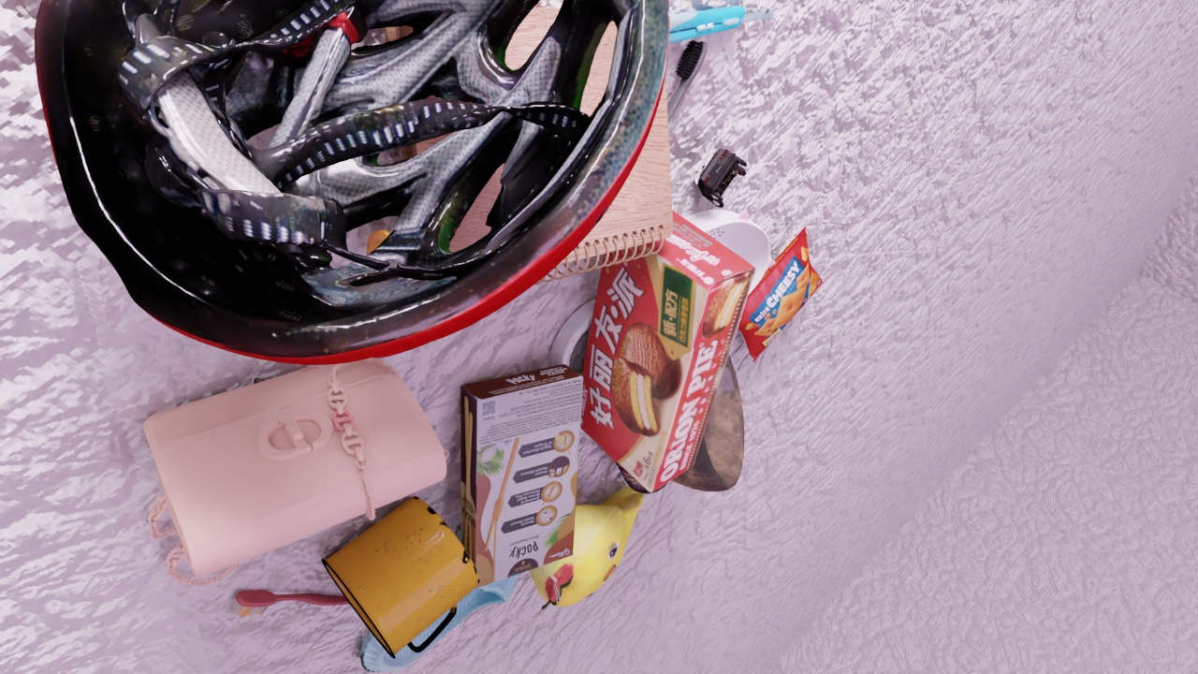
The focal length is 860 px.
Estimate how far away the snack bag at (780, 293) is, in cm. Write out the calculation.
Opposite edges: (803, 228), (754, 359)
True span ≈ 16.0 cm
Apparent span = √((803 - 754)² + (359 - 228)²) = 140 px
Depth = focal length × true span / apparent span = 860 × 16.0 / 140 = 98.3 cm
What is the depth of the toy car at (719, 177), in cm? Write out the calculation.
Opposite edges: (736, 155), (706, 198)
True span ≈ 4.6 cm
Apparent span = √((736 - 706)² + (198 - 155)²) = 52 px
Depth = focal length × true span / apparent span = 860 × 4.6 / 52 = 76.1 cm
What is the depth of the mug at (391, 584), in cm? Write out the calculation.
Opposite edges: (353, 609), (454, 532)
True span ≈ 10.7 cm
Apparent span = √((454 - 353)² + (609 - 532)²) = 127 px
Depth = focal length × true span / apparent span = 860 × 10.7 / 127 = 72.5 cm
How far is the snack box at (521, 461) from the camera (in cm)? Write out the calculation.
Opposite edges: (521, 372), (524, 572)
True span ≈ 17.7 cm
Apparent span = √((524 - 521)² + (572 - 372)²) = 200 px
Depth = focal length × true span / apparent span = 860 × 17.7 / 200 = 76.1 cm
